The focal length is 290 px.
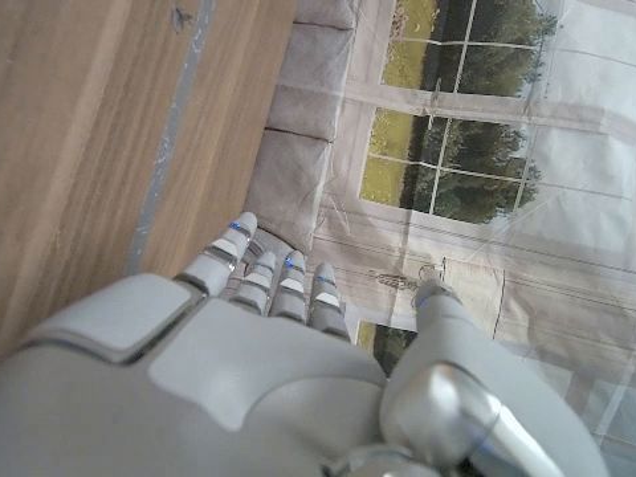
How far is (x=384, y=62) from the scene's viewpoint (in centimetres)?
52.3

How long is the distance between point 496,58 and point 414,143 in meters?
0.170

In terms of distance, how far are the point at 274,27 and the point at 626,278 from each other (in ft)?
2.076

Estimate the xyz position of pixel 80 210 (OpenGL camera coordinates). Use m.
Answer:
(-0.130, 0.014, -0.157)

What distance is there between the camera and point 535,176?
0.479 meters

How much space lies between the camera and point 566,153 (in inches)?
18.50

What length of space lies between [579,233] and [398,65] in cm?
38.2

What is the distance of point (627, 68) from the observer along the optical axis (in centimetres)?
47.6

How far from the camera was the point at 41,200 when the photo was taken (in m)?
0.134

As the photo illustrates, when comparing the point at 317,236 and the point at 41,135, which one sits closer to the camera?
the point at 41,135

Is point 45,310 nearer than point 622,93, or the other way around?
point 45,310

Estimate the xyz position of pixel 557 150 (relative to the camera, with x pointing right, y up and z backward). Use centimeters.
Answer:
(36.8, 12.5, -47.2)

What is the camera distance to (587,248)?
46.9 cm

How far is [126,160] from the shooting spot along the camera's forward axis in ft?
0.607

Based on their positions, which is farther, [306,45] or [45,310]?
[306,45]

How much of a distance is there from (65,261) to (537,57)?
0.640 m

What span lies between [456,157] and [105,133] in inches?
19.43

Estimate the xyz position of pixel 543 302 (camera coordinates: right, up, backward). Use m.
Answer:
(0.366, -0.097, -0.488)

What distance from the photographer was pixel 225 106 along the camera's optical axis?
32.5cm

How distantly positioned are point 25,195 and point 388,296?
466mm

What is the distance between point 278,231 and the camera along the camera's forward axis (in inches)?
19.79
